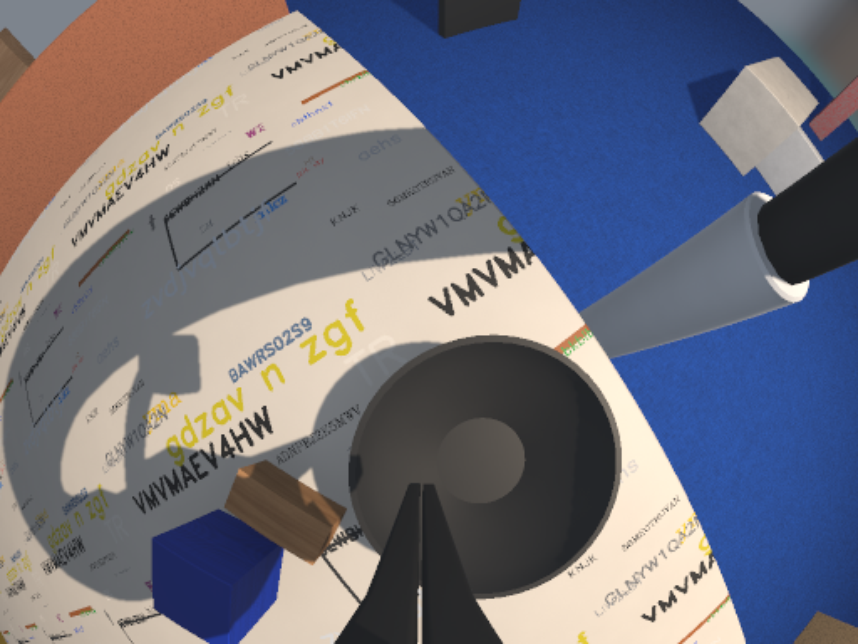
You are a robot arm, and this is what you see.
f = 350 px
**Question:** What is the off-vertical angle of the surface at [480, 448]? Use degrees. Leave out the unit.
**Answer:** 90

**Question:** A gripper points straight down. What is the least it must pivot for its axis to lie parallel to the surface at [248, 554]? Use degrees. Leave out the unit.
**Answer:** 0

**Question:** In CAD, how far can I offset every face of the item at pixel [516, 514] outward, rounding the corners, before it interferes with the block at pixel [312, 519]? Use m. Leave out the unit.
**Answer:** 0.018

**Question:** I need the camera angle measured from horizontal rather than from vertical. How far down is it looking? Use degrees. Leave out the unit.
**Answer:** 78

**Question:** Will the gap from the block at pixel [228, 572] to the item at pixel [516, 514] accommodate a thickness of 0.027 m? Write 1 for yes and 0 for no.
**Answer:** 1

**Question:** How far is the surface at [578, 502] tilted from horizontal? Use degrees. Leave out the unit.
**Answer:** 51

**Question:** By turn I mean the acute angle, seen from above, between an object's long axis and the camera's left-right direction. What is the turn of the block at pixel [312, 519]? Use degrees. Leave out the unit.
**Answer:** 26

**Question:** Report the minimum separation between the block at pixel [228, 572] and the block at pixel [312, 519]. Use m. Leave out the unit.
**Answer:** 0.012

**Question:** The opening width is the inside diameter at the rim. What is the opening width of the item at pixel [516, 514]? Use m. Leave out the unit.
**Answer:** 0.108

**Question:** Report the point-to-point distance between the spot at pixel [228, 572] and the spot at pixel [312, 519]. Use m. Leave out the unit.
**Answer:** 0.047

